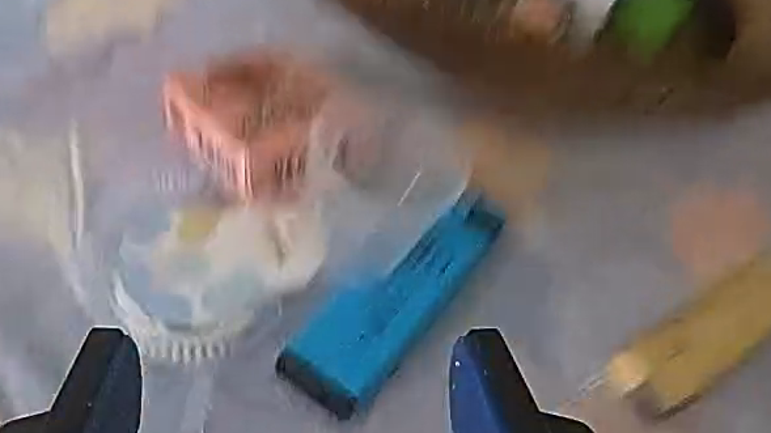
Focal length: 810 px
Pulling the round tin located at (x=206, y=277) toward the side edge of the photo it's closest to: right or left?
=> left
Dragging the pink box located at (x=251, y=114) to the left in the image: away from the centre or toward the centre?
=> away from the centre
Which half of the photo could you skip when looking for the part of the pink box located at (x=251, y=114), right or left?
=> right
